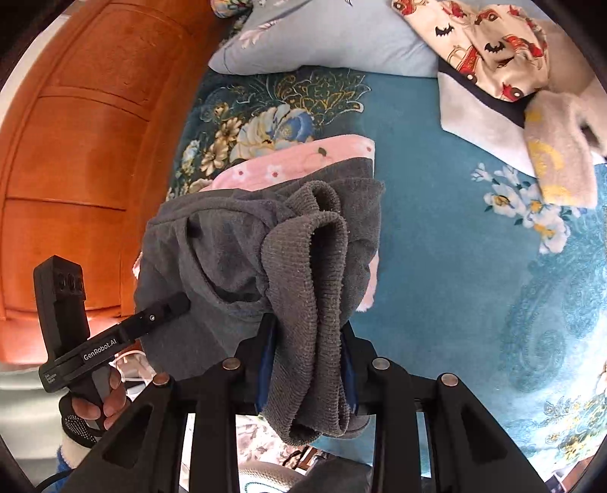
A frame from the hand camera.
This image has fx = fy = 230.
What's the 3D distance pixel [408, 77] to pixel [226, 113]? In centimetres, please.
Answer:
Roughly 41.1 cm.
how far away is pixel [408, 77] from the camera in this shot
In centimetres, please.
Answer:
Maybe 27.4 cm.
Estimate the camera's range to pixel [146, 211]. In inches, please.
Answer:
It's 21.4 in away.
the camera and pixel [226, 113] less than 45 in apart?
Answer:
Yes
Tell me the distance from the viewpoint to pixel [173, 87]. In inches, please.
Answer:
About 18.8 in from the camera.
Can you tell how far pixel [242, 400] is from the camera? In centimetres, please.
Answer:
It's roughly 6.2 cm from the lens.
